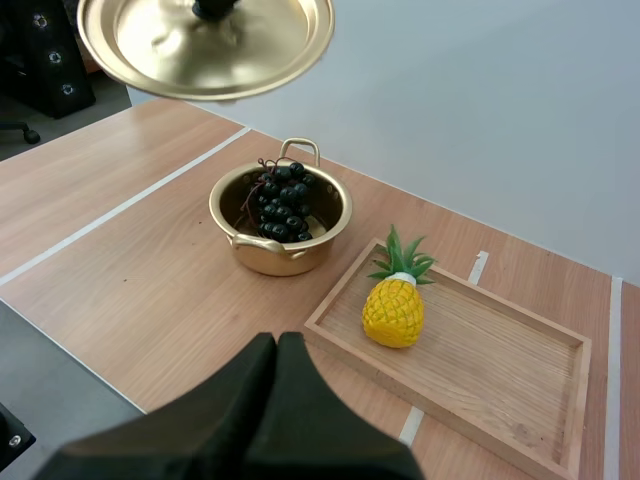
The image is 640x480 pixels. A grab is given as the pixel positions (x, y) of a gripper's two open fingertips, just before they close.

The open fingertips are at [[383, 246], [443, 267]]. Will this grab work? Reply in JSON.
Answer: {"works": false, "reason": "off_balance"}

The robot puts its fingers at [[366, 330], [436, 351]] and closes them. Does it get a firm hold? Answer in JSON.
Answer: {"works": false, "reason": "slips"}

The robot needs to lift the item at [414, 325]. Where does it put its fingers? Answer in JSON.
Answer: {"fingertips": [[356, 278], [425, 298]]}

